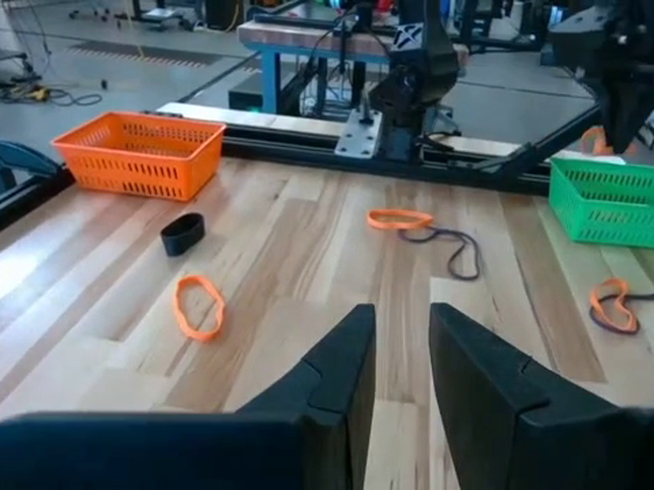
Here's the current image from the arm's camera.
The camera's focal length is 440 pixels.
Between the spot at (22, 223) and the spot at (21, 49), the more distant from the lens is the spot at (21, 49).
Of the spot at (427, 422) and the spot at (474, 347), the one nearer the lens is the spot at (474, 347).
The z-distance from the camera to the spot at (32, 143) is 277.6 cm.
